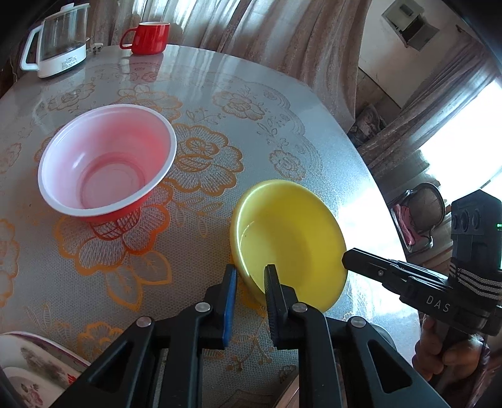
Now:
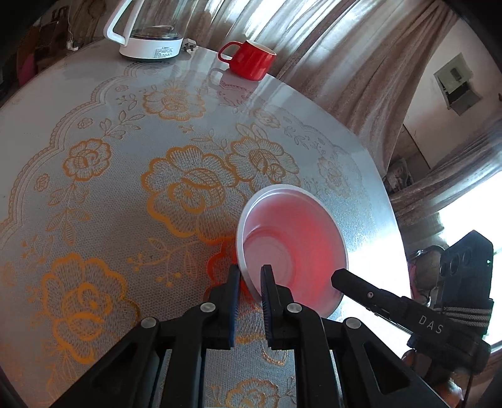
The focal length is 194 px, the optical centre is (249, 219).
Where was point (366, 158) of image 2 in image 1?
[304, 92]
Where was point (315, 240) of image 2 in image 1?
[155, 146]
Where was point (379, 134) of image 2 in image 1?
[336, 82]
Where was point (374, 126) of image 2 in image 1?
[329, 75]
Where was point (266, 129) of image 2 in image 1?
[153, 85]
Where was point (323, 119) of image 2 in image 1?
[240, 66]
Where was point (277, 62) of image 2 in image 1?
[214, 39]
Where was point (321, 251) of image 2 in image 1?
[161, 154]
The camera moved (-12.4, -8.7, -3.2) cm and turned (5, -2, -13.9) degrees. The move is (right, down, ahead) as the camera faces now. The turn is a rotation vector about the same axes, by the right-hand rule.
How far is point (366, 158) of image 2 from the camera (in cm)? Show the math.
Match in image 1: (304, 92)
Lens distortion: too large to triangulate
Depth: about 53.8 cm
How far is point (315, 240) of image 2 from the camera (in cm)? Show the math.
Match in image 1: (155, 146)
Lens distortion: too large to triangulate
Depth: about 18.2 cm
